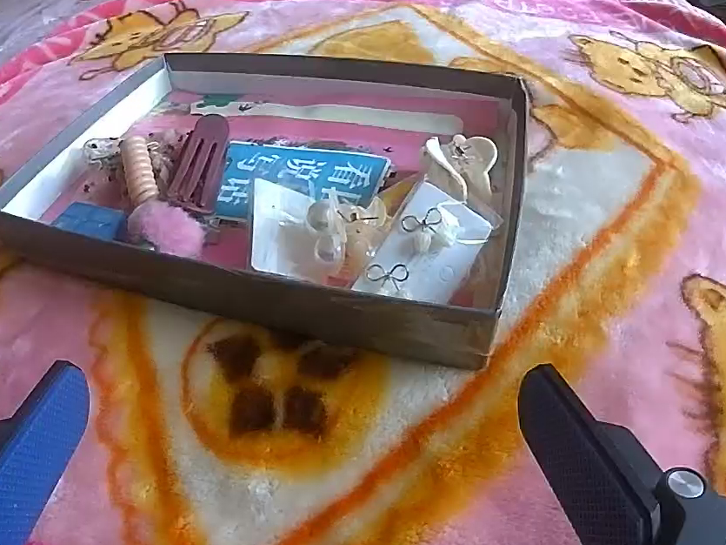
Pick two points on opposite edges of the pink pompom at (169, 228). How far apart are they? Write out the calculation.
Physical size ≈ 4.1 cm
Edges: (130, 214), (203, 242)
Apparent size = √((203 - 130)² + (242 - 214)²) = 78 px
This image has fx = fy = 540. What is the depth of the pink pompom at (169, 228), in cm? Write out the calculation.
Depth = focal length × physical size / apparent size = 540 × 4.1 / 78 = 28.4 cm
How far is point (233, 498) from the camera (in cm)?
19.3
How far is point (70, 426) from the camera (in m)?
0.102
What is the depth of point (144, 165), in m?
0.317
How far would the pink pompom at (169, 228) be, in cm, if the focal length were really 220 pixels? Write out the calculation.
Depth = focal length × physical size / apparent size = 220 × 4.1 / 78 = 11.6 cm
